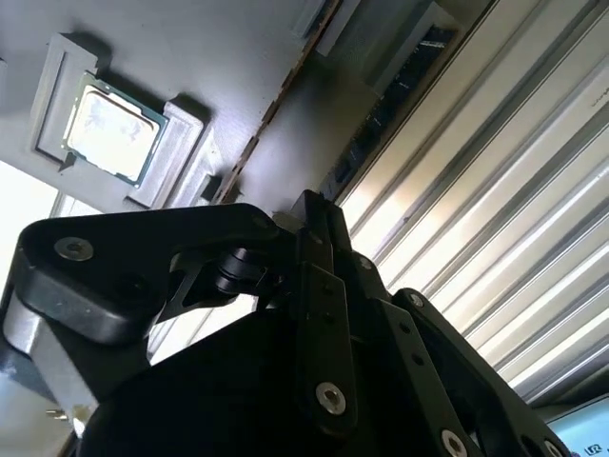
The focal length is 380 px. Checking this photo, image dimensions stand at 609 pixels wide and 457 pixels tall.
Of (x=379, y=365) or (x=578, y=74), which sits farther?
(x=578, y=74)

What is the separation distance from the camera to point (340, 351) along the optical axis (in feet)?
0.240

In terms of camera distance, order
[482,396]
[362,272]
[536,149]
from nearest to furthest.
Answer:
[482,396]
[362,272]
[536,149]

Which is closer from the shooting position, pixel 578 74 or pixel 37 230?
pixel 37 230

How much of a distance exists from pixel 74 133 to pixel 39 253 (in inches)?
4.54

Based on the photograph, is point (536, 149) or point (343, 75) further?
point (536, 149)

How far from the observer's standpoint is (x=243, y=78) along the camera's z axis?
15.9cm

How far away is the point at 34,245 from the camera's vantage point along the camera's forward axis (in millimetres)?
68

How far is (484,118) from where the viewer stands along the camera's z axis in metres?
0.176

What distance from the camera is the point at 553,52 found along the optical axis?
0.533 feet

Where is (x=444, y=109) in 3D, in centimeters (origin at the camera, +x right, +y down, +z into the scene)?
(6.5, -5.5, 17.4)

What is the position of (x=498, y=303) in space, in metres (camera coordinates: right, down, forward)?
(0.117, 0.045, 0.225)

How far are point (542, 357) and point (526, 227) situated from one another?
102 mm

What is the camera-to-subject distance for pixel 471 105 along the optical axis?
0.567 feet

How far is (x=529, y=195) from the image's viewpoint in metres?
0.193

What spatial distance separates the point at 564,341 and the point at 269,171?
0.216m

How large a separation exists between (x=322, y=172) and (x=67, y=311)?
13.2 cm

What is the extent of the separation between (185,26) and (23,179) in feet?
0.389

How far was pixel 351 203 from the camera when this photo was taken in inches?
7.69

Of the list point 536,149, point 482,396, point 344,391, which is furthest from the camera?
point 536,149

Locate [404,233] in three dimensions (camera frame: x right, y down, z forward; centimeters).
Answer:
(5.5, 0.3, 20.4)

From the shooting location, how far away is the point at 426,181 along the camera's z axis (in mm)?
190

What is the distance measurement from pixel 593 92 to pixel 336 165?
12.2 cm
